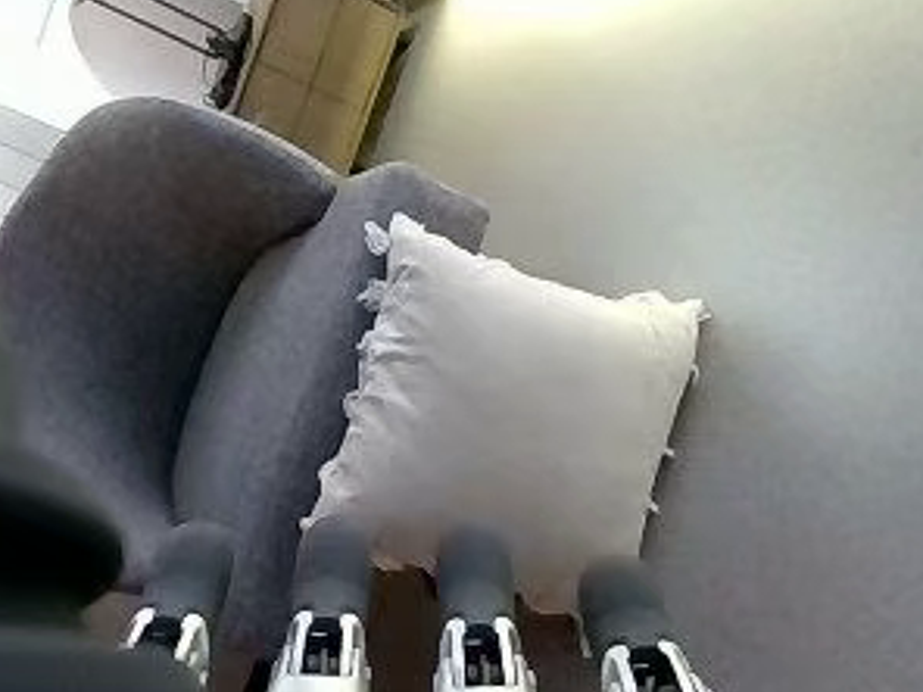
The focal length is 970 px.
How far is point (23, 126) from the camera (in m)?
2.79
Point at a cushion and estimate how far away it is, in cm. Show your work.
Position in the image: (512, 406)
Edges: (360, 381), (660, 466)
Size in the image = sqrt((660 - 360)**2 + (466 - 381)**2) = 312 px
Actual size ~ 36.1 cm
Depth = focal length * actual size / size in the image = 970 * 36.1 / 312 = 112.2 cm
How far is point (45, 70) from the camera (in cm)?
279.4
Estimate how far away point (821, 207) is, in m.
1.12
